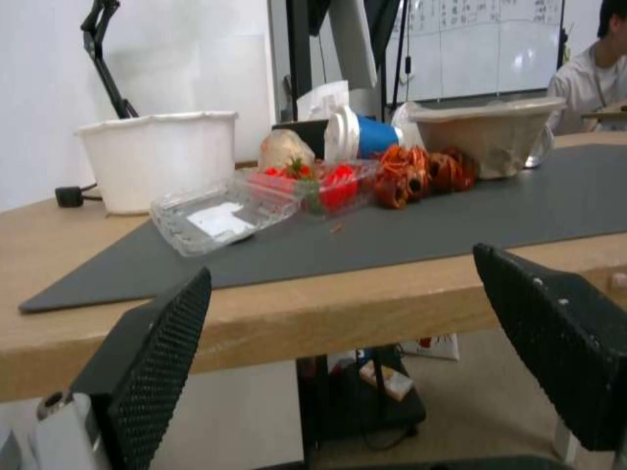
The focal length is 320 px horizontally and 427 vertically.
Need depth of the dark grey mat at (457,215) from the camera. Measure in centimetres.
It's roughly 27.2 centimetres from the lens.
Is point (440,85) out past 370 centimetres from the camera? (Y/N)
N
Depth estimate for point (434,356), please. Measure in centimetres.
Somewhere near 143.5 centimetres.
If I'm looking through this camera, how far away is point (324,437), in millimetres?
Roughly 1038 millimetres.
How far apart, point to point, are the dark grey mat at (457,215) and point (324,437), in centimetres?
roughly 91.7 centimetres
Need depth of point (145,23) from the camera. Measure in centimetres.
Close to 69.5 centimetres.
